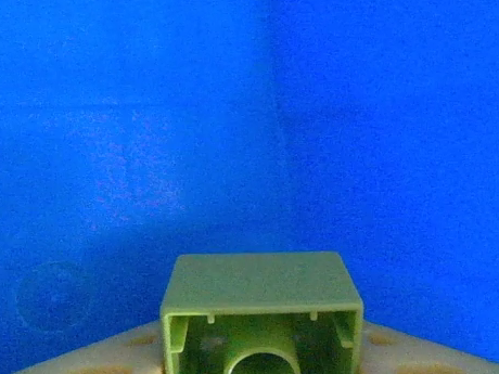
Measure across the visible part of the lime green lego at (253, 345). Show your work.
True span ≈ 3.2 cm
Opposite edges: (164, 345), (359, 345)
Span in pixels = 359 - 164 = 195 px
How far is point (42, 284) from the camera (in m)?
0.096
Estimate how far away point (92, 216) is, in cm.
10.1
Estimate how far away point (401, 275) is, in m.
0.095
